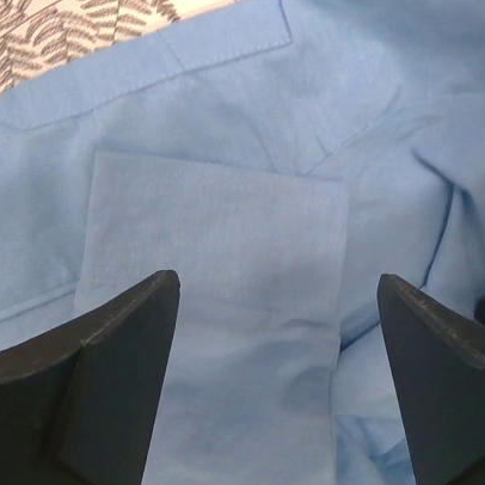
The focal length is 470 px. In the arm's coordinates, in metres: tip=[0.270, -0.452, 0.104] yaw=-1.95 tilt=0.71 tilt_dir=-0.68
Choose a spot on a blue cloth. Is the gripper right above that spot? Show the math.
Blue cloth: at (455, 130)
Going straight down, the gripper lands at: (246, 242)
Gap right in the image ≈ 0.098 m
Gap up in the image ≈ 0.048 m
Image right, in the arm's axes = (cos(yaw), sin(yaw)) = (cos(-1.95), sin(-1.95)) = (-0.370, -0.929)
Image up, in the arm's axes = (-sin(yaw), cos(yaw)) = (0.929, -0.370)
Move = gap right * image right + gap up * image up = 0.098 * (-0.370, -0.929) + 0.048 * (0.929, -0.370) = (0.008, -0.109) m
New position = tip + move = (0.270, -0.452) + (0.008, -0.109) = (0.278, -0.561) m
Distance to move = sqrt(0.008^2 + (-0.109)^2) = 0.109 m
Lined up (within 0.02 m)? 0.109 >= 0.02, so no
